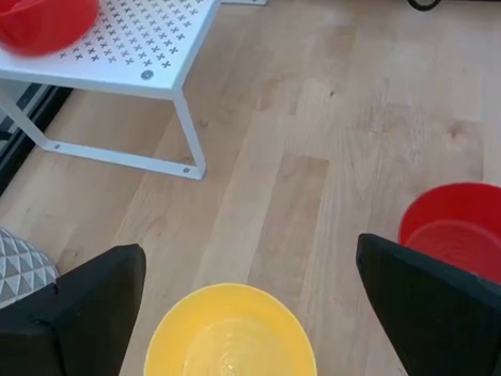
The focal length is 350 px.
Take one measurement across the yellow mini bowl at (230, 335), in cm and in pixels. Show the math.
True span ≈ 10.5 cm
Edge pixels: (156, 329), (302, 329)
Span in pixels = 302 - 156 = 146 px
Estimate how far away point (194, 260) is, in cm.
32.4
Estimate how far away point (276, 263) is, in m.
0.311
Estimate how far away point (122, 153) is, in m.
0.399
